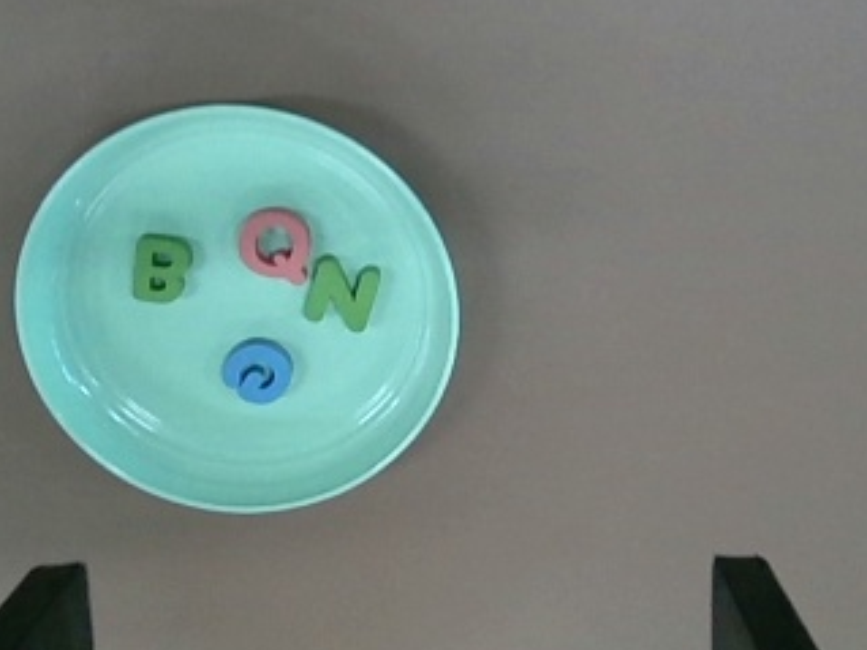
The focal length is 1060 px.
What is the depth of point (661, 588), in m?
0.55
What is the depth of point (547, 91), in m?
0.47
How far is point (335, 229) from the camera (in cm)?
48.4
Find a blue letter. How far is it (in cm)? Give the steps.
Position in the image: (256, 373)
Edge pixels: (224, 371), (292, 371)
Size in pixels = 292 - 224 = 68 px
Physical size ≈ 3.2 cm
Distance from the camera = focal length × physical size / size in pixels = 1060 × 3.2 / 68 = 49.9 cm
